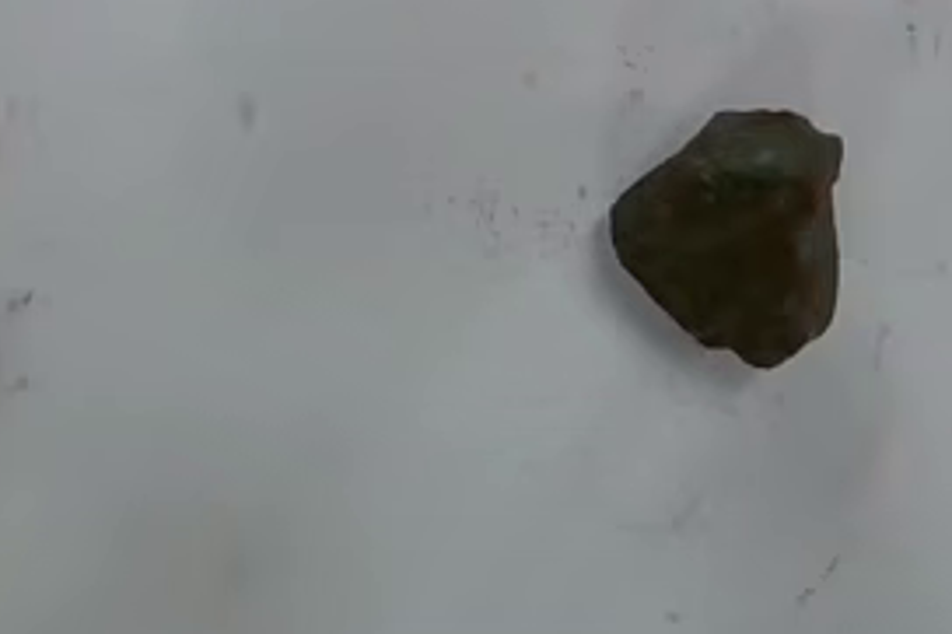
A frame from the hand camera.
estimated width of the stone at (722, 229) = 1 in.
